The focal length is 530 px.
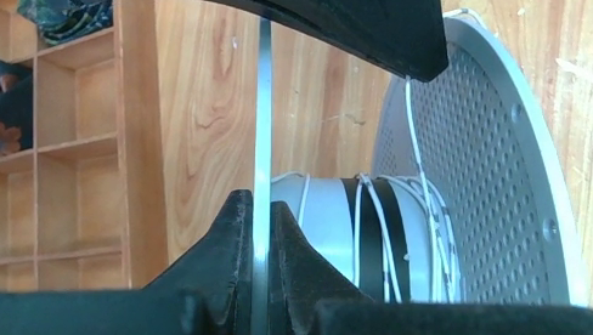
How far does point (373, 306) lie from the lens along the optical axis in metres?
0.035

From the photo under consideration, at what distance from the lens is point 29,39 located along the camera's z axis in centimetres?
49.0

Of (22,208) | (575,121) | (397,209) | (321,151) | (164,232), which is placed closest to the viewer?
(397,209)

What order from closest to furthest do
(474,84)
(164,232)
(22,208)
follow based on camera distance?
(474,84) → (164,232) → (22,208)

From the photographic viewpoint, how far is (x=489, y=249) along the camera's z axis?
0.472 ft

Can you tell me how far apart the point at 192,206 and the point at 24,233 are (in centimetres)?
17.5

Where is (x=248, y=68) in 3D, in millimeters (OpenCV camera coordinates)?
(-38, -77, 405)

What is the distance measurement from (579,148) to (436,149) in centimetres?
18.3

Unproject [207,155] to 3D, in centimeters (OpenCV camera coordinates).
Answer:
(-7.0, -0.9, 40.8)

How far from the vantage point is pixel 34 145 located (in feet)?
1.339

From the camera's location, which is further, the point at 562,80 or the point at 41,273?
the point at 41,273

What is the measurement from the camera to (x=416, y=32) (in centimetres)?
15.8

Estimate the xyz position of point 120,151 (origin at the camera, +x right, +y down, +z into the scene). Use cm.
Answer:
(-12.9, -1.2, 37.8)

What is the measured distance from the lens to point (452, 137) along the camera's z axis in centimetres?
16.9

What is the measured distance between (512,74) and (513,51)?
229 mm

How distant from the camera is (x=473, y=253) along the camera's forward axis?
6.13 inches

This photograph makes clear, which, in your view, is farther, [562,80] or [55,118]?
[55,118]

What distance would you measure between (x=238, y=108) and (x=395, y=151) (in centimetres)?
20.3

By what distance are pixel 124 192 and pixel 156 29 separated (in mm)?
153

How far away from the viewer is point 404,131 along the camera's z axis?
0.705ft

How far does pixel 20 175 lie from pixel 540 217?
0.467 meters

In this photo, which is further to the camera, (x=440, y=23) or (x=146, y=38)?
(x=146, y=38)

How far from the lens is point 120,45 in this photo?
1.284 feet
